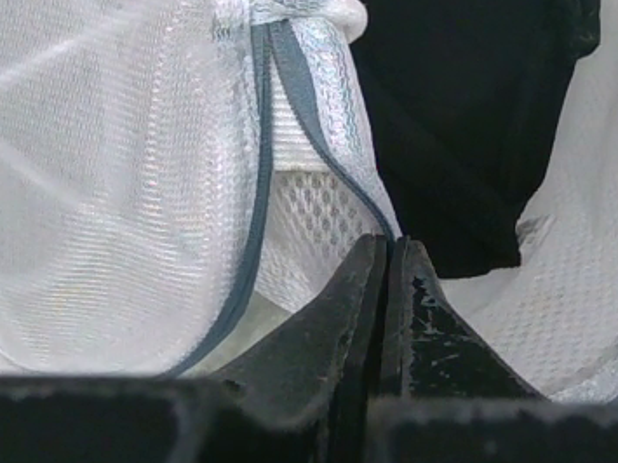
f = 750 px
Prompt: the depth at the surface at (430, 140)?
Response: Somewhere near 268 millimetres.

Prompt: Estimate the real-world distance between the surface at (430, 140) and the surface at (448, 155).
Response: ~9 millimetres

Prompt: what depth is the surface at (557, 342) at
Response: 203 millimetres, roughly.

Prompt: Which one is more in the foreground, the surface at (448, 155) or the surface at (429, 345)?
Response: It's the surface at (429, 345).

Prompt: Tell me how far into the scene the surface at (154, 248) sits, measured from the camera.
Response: About 174 millimetres from the camera.

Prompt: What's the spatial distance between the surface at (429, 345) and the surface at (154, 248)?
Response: I get 97 millimetres.

